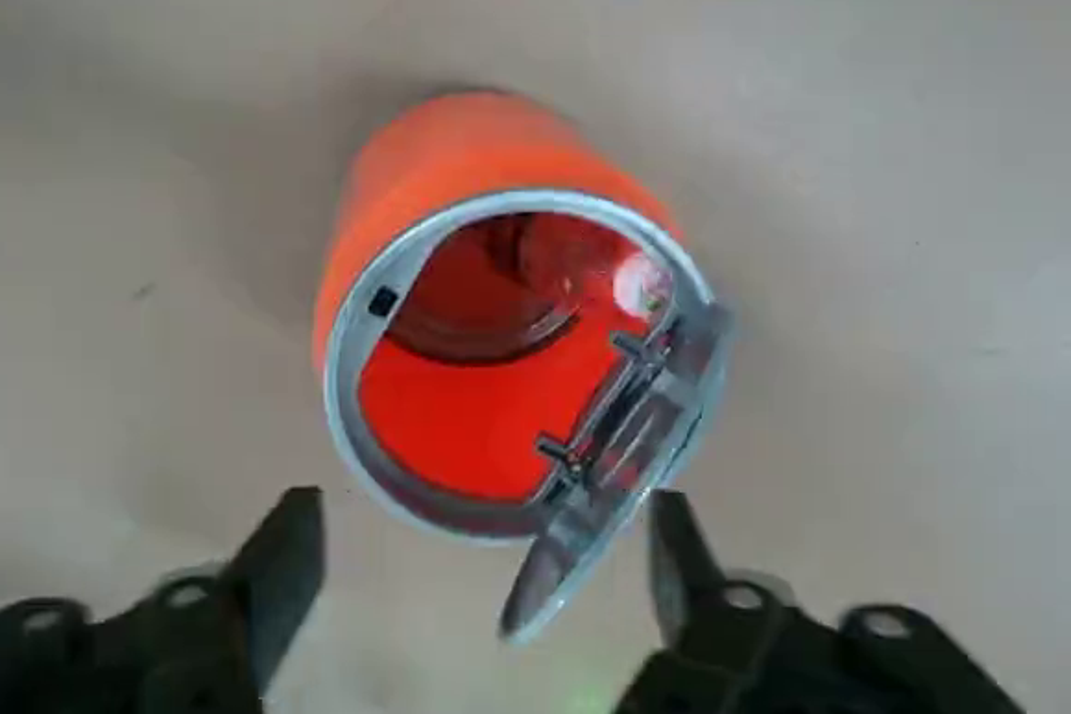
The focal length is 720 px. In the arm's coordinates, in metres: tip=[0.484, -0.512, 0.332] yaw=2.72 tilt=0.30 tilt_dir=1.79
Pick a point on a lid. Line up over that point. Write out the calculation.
Lid: at (617, 454)
Spot straight below the gripper: (426, 177)
Gap right in the image ≈ 0.062 m
Gap up in the image ≈ -0.063 m
Image right, in the arm's axes = (cos(yaw), sin(yaw)) = (cos(2.72), sin(2.72)) = (-0.912, 0.409)
Image up, in the arm's axes = (-sin(yaw), cos(yaw)) = (-0.409, -0.912)
Move = gap right * image right + gap up * image up = 0.062 * (-0.912, 0.409) + (-0.063) * (-0.409, -0.912) = (-0.031, 0.083) m
New position = tip + move = (0.484, -0.512) + (-0.031, 0.083) = (0.453, -0.429) m
Distance to move = sqrt((-0.031)^2 + 0.083^2) = 0.089 m
Lined up before moving (within 0.02 m)? 0.089 >= 0.02, so no
